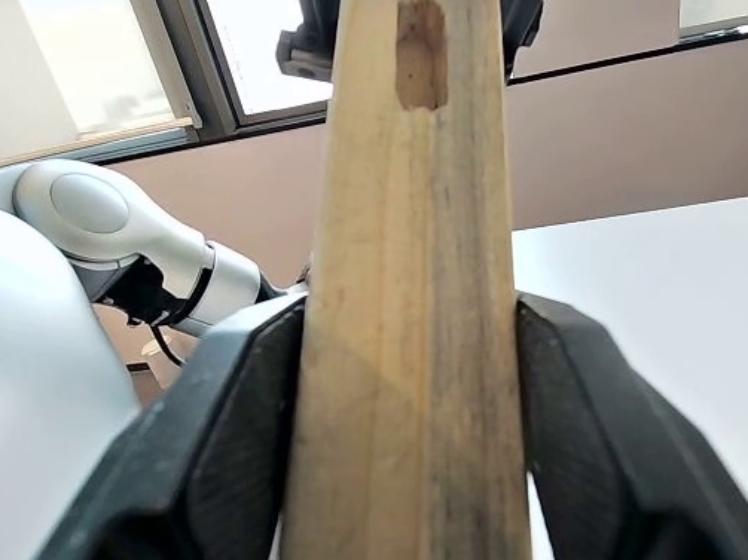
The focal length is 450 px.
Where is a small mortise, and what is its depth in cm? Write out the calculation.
Location: (421, 51)
Edges: (396, 54), (446, 54)
Size in the image = 446 − 396 = 50 px
Physical size ≈ 1.2 cm
Depth = focal length × physical size / size in the image = 450 × 1.2 / 50 = 10.8 cm
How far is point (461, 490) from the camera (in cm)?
7.6
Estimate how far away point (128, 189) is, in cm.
30.5
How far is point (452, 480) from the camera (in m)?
0.076
